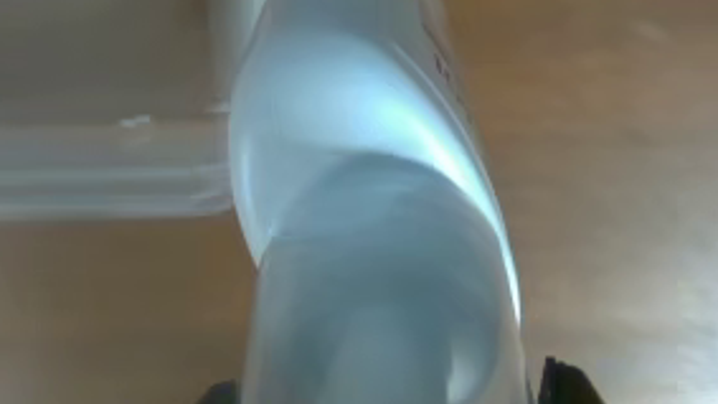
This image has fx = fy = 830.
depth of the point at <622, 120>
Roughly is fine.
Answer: I'd estimate 34 cm.
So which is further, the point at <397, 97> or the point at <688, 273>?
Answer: It would be the point at <688, 273>.
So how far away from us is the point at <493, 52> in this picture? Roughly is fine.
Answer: That's 34 cm.
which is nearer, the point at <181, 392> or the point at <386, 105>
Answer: Looks like the point at <386, 105>.
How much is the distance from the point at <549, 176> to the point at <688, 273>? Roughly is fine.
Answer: Estimated: 7 cm.
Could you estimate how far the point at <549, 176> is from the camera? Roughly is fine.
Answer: The camera is 35 cm from the point at <549, 176>.
